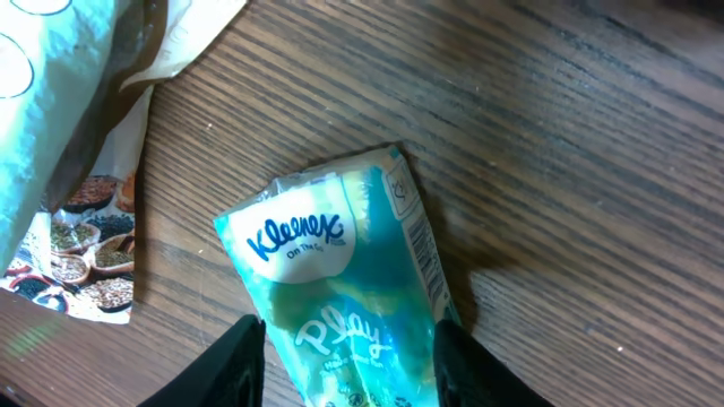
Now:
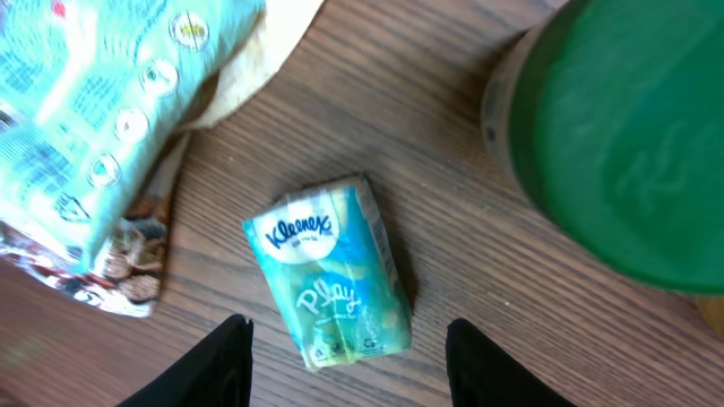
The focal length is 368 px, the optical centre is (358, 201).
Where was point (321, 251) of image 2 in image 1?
[330, 267]
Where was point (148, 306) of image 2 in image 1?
[127, 314]
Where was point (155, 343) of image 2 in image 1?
[146, 350]
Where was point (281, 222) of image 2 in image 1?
[269, 221]
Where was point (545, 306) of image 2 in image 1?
[690, 360]
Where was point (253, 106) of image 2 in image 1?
[231, 44]
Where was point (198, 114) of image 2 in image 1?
[151, 57]
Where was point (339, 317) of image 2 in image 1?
[360, 360]
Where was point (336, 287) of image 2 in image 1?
[354, 319]
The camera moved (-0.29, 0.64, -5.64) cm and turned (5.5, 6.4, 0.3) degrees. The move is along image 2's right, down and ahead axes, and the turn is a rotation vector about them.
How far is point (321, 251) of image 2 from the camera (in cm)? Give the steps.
In image 1: (330, 267)
Lens distortion: small
With the camera's turn undone = (330, 267) rotated by (-5.5, -6.4, -0.3) degrees = (287, 306)
Disparity in y = 306 - 251 = 55 px
Pixels from centre = 306 - 201 = 105 px
Depth = (focal length * move down - pixels from centre * move ahead) / disparity = (368 * 0.64 - 105 * (-5.64)) / 55 = (235.52 - (-592.2)) / 55 = 827.72 / 55 = 15.0 cm
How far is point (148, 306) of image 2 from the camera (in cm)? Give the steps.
In image 1: (127, 314)
Lens distortion: small
With the camera's turn undone = (127, 314) rotated by (-5.5, -6.4, -0.3) degrees = (55, 367)
Disparity in x = 55 - 148 = -93 px
Pixels from centre = 55 - 358 = -303 px
Depth = (focal length * move right - pixels from centre * move ahead) / disparity = (368 * (-0.29) - (-303) * (-5.64)) / (-93) = (-106.72 - 1708.92) / (-93) = -1815.64 / (-93) = 19.5 cm
